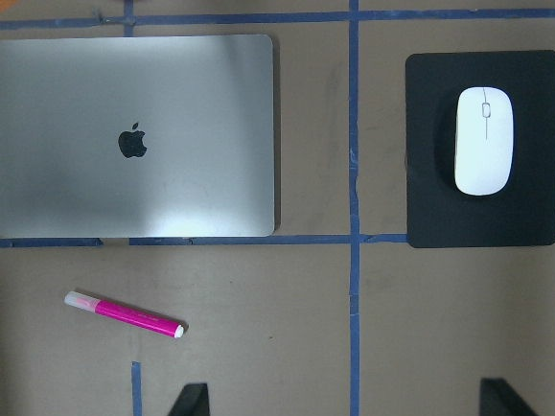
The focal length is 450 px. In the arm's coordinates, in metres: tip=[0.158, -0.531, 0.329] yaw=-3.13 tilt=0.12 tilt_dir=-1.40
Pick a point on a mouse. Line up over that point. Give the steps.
Mouse: pixel (484, 114)
Going straight down, the gripper lands at: (326, 283)
Gap right in the picture ≈ 0.164 m
Gap up in the picture ≈ 0.175 m
Picture right, in the arm's axes = (cos(yaw), sin(yaw)) = (cos(-3.13), sin(-3.13)) = (-1.000, -0.012)
Picture up, in the arm's axes = (-sin(yaw), cos(yaw)) = (0.012, -1.000)
Move = gap right · picture right + gap up · picture up = 0.164 · (-1.000, -0.012) + 0.175 · (0.012, -1.000) = (-0.162, -0.177) m
Target = tip + move = (0.158, -0.531) + (-0.162, -0.177) = (-0.004, -0.708) m
Length of the move = √((-0.162)² + (-0.177)²) = 0.240 m
Already lined up (within 0.02 m)? 0.240 ≥ 0.02, so no
